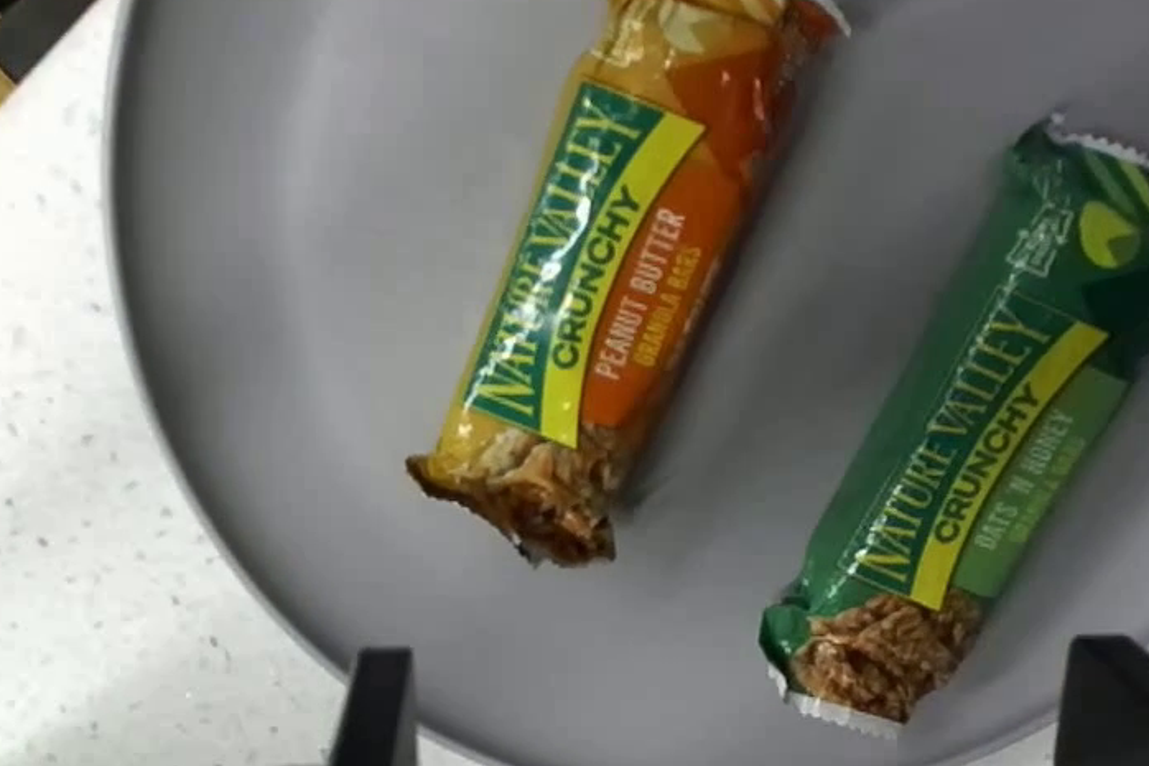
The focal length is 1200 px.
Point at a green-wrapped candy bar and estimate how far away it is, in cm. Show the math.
Pixel: (1098, 236)
Edge pixels: (798, 705), (1141, 155)
Span in pixels = √((1141 − 798)² + (705 − 155)²) = 648 px
Real span ≈ 13.5 cm
Distance from the camera = focal length × real span / span in pixels = 1200 × 13.5 / 648 = 25.0 cm
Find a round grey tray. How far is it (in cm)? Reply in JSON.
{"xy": [330, 96], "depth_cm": 24.5}
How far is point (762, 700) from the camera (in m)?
0.29
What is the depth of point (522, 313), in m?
0.24
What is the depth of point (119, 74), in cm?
23.2
